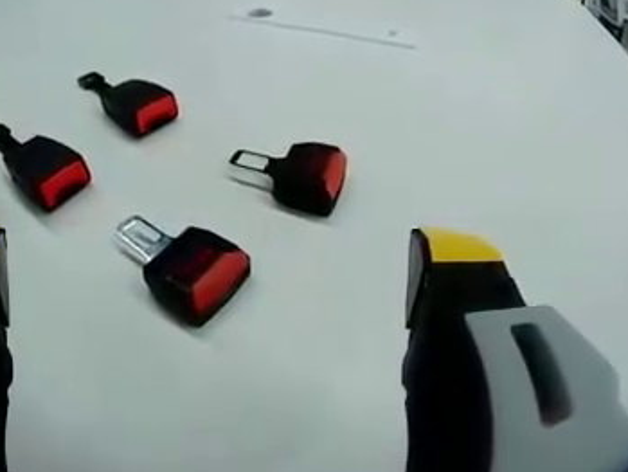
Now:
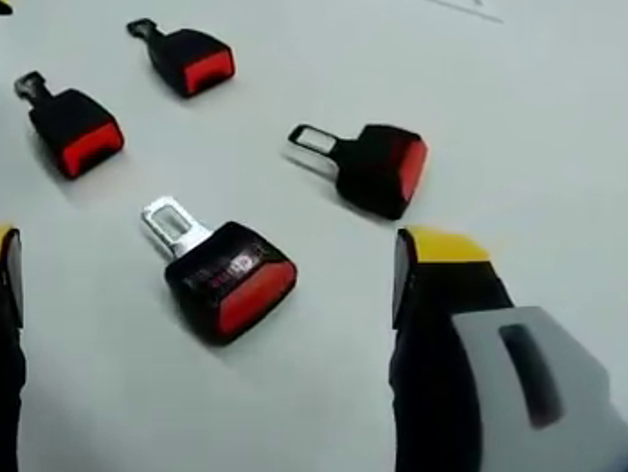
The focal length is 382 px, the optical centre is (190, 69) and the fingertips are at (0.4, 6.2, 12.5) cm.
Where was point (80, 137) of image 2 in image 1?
[53, 174]
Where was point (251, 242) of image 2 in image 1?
[211, 239]
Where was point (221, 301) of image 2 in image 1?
[194, 285]
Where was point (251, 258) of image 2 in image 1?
[213, 251]
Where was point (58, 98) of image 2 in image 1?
[26, 144]
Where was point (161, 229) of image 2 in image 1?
[132, 243]
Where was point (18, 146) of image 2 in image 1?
out of view
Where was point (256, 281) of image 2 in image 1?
[220, 268]
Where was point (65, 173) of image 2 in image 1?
[43, 206]
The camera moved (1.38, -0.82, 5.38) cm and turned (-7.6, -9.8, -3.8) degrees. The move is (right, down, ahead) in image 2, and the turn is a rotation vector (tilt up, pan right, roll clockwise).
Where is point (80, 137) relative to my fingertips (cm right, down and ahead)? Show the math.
In image 1: (53, 174)
Lens distortion: too large to triangulate
Estimated depth ≈ 25.1 cm
Right of the camera ≈ -7.6 cm
Down from the camera ≈ 4.7 cm
Offset = (right, down, depth) - fingertips = (-7.6, 4.7, 25.1) - (0.4, 6.2, 12.5) = (-8.0, -1.5, 12.6) cm
Would closing now pinch that exact spot? no
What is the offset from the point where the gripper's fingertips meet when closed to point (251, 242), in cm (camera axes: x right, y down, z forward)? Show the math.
In image 1: (211, 239)
Lens distortion: large, but it has little effect on this depth
Corrected for the turn = (211, 239) rotated by (7.6, 9.8, 3.8) degrees = (266, 187)
Parallax in y = 187 - 242 = -55 px
Pixels from centre = 187 - 69 = 118 px
Depth = (focal length · move down - pixels from centre · move ahead) / parallax = (382 · (-0.82) - 118 · 5.38) / (-55) = (-313.24 - 634.84) / (-55) = -948.08 / (-55) = 17.2 cm
Right of the camera ≈ 3.0 cm
Down from the camera ≈ 8.5 cm
Offset = (right, down, depth) - fingertips = (3.0, 8.5, 17.2) - (0.4, 6.2, 12.5) = (2.6, 2.3, 4.7) cm
Would closing now pinch that exact spot? no
